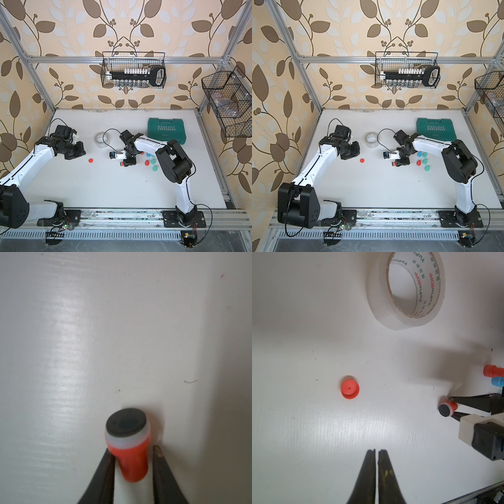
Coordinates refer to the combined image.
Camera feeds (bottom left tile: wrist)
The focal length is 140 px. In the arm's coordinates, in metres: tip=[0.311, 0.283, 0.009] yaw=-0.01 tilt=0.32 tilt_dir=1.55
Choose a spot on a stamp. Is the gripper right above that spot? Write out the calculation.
Stamp: at (130, 461)
Where the gripper would land: (134, 456)
Gap right in the picture ≈ -0.003 m
Gap up in the picture ≈ 0.007 m, after correcting for the viewing angle (in raw pixels, the point is below the landing spot)
Picture right, in the arm's axes = (cos(yaw), sin(yaw)) = (cos(-0.01), sin(-0.01)) = (1.000, -0.010)
Picture up, in the arm's axes = (-sin(yaw), cos(yaw)) = (0.010, 1.000)
Move = gap right × picture right + gap up × picture up = -0.003 × (1.000, -0.010) + 0.007 × (0.010, 1.000) = (-0.003, 0.007) m
Goal = tip + move = (0.311, 0.283) + (-0.003, 0.007) = (0.308, 0.290) m
Length of the move = √((-0.003)² + 0.007²) = 0.008 m
Lined up (within 0.02 m)? 0.008 < 0.02, so yes
